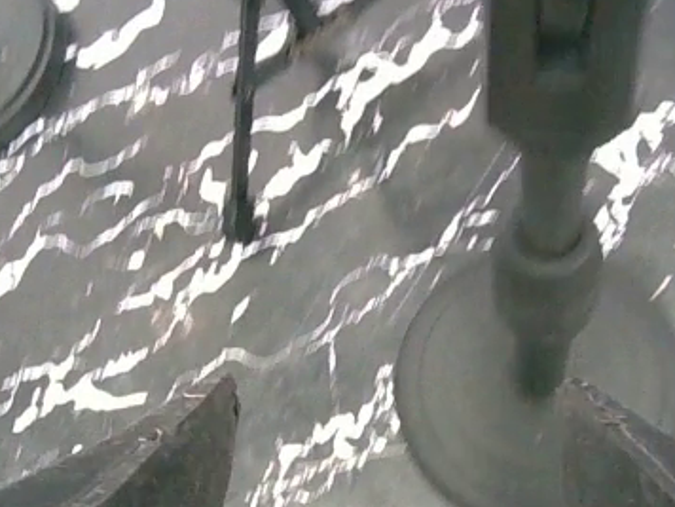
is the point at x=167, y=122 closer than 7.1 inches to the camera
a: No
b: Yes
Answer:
a
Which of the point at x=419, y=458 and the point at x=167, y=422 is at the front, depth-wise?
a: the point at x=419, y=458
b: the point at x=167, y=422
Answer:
b
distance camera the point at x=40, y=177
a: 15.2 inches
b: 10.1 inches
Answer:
a
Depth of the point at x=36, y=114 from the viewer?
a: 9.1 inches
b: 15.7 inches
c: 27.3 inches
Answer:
b
